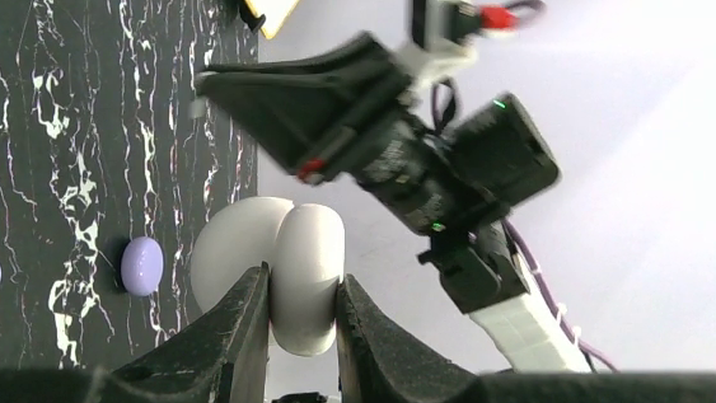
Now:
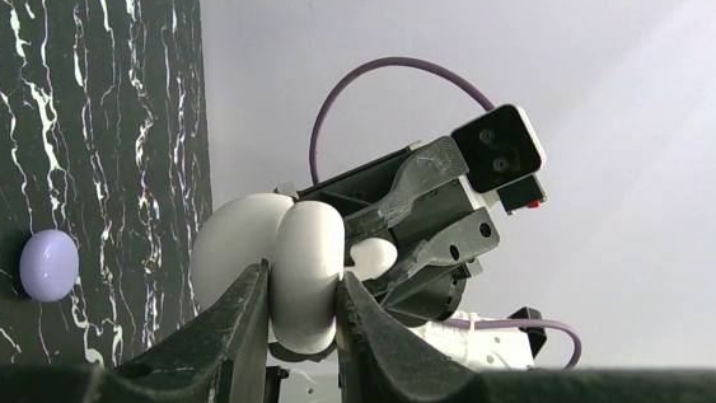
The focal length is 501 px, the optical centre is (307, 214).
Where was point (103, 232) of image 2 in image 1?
[177, 252]
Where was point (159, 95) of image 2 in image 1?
[224, 148]
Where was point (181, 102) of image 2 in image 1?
[239, 156]
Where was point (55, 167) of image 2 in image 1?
[150, 190]
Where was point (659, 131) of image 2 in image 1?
[672, 196]
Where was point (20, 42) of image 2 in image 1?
[138, 90]
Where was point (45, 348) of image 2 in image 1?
[129, 338]
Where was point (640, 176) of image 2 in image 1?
[657, 237]
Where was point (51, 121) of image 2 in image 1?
[151, 153]
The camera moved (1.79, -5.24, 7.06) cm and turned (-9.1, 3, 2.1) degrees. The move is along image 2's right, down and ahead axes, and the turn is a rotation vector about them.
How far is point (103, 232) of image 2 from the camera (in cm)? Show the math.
Same point in image 1: (177, 252)
Lens distortion: small
Without the rotation = (177, 252) rotated by (9.1, -3, -2.1) degrees = (149, 178)
Disparity in y = 178 − 232 = -54 px
Pixels from centre = 178 − 214 = -36 px
Depth = (focal length × move down − pixels from centre × move ahead) ÷ disparity = (501 × (-5.24) − (-36) × 7.06) ÷ (-54) = (-2625.24 − (-254.16)) ÷ (-54) = -2371.08 ÷ (-54) = 43.9 cm
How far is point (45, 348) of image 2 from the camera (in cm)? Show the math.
Same point in image 1: (129, 338)
Lens distortion: small
Without the rotation = (129, 338) rotated by (9.1, -3, -2.1) degrees = (107, 264)
Disparity in y = 264 − 348 = -84 px
Pixels from centre = 264 − 214 = 50 px
Depth = (focal length × move down − pixels from centre × move ahead) ÷ disparity = (501 × (-5.24) − 50 × 7.06) ÷ (-84) = (-2625.24 − 353) ÷ (-84) = -2978.24 ÷ (-84) = 35.5 cm
